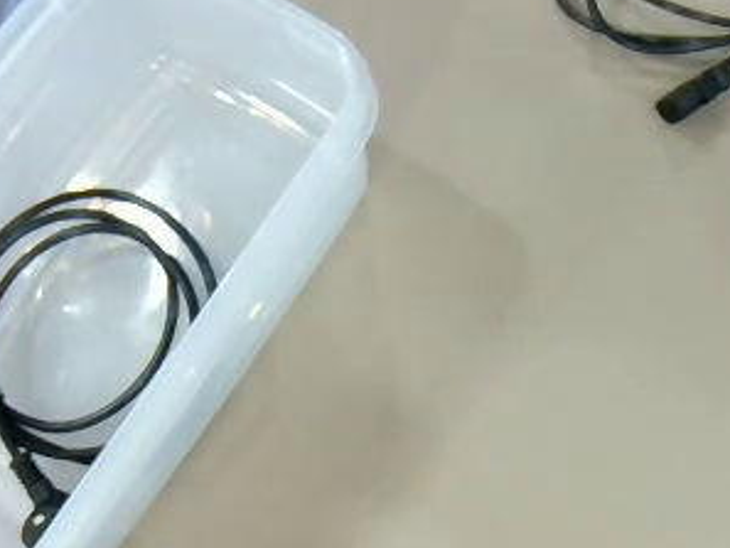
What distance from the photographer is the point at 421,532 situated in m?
0.453

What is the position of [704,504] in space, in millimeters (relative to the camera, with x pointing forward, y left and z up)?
(431, -177, -118)

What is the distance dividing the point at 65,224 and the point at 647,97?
0.361m

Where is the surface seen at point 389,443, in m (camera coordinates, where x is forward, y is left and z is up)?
(0.470, -0.013, -0.090)

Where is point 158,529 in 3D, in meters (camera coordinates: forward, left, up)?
(0.479, 0.118, -0.142)

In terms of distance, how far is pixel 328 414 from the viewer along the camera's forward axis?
48.1 cm

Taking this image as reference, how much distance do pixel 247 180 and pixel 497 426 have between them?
0.206 metres

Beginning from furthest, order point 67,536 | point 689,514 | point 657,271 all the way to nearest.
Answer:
point 657,271 > point 689,514 > point 67,536

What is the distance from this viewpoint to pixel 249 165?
0.529 m

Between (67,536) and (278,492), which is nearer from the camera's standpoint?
(67,536)

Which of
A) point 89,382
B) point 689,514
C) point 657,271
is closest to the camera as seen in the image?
point 689,514

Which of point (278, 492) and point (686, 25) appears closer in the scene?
point (278, 492)

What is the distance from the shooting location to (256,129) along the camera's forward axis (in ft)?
1.758

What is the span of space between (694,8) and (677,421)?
0.849 feet

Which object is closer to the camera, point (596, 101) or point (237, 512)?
point (237, 512)

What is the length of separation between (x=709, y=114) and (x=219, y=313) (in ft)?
1.004

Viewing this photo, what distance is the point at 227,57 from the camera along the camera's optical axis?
51.9 centimetres

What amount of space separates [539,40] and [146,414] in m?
0.322

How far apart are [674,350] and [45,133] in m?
0.390

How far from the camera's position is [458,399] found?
0.471m

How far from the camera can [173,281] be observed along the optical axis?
1.592 feet

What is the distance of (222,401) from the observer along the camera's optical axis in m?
0.485

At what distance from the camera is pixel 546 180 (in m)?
0.499
